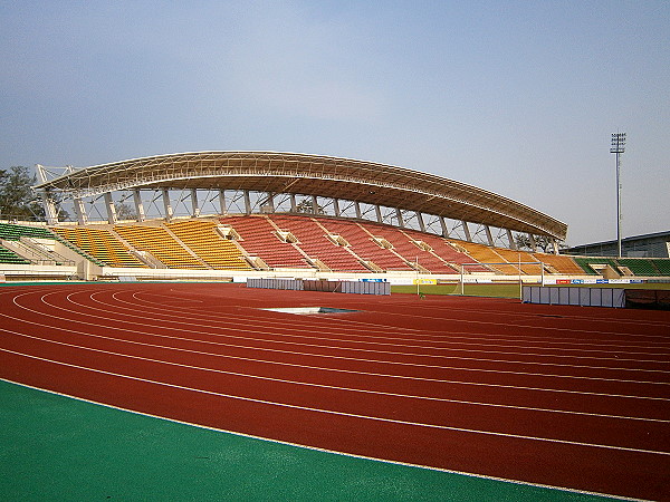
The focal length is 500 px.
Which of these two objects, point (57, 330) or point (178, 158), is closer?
point (57, 330)

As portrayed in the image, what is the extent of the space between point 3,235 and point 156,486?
3940 cm

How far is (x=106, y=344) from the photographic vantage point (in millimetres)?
9836

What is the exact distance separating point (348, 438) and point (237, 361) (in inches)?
161

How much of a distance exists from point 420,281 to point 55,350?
130 feet

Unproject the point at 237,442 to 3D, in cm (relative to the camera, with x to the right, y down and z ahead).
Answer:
(-90, 177, 460)

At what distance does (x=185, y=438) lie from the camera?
15.3ft

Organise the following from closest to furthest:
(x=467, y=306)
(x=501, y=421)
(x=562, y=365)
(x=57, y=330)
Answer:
(x=501, y=421)
(x=562, y=365)
(x=57, y=330)
(x=467, y=306)

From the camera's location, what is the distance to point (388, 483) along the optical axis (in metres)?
3.77

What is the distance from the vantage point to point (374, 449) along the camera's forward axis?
4.51 metres

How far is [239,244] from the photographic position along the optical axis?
48.8 metres

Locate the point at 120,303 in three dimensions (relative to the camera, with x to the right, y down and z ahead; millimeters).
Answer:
(-8224, 2029, 19016)

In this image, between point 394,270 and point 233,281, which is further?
point 394,270

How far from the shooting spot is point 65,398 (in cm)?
601

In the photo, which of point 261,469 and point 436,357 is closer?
point 261,469

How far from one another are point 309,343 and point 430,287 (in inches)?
1295

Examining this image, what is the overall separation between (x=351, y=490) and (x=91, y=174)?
41539mm

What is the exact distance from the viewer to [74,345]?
9.58 meters

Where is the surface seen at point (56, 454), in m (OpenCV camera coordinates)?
(-2.37, 1.73, 4.23)

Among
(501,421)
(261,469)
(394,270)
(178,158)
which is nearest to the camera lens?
(261,469)

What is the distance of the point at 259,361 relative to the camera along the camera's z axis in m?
8.48

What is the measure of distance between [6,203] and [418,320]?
7327 cm

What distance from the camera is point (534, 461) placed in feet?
14.0
